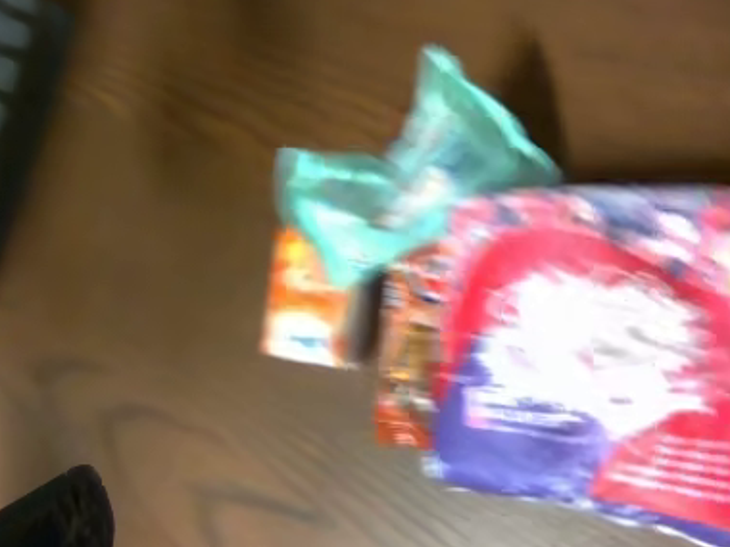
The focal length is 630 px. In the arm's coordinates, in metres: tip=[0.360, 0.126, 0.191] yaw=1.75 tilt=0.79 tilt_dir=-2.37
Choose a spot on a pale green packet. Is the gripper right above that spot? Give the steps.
Pale green packet: pixel (367, 204)
Going straight down, the gripper lands at: (605, 450)
Offset right in the image ~ -0.103 m
Offset up in the image ~ 0.106 m
Image right, in the arm's axes = (cos(yaw), sin(yaw)) = (cos(1.75), sin(1.75)) = (-0.178, 0.984)
Image up, in the arm's axes = (-sin(yaw), cos(yaw)) = (-0.984, -0.178)
Move = offset right * image right + offset up * image up = -0.103 * (-0.178, 0.984) + 0.106 * (-0.984, -0.178) = (-0.086, -0.120) m
Goal = tip + move = (0.360, 0.126) + (-0.086, -0.120) = (0.274, 0.006) m
Distance to move = sqrt((-0.086)**2 + (-0.120)**2) = 0.148 m
Lined up (within 0.02 m)? 0.148 >= 0.02, so no
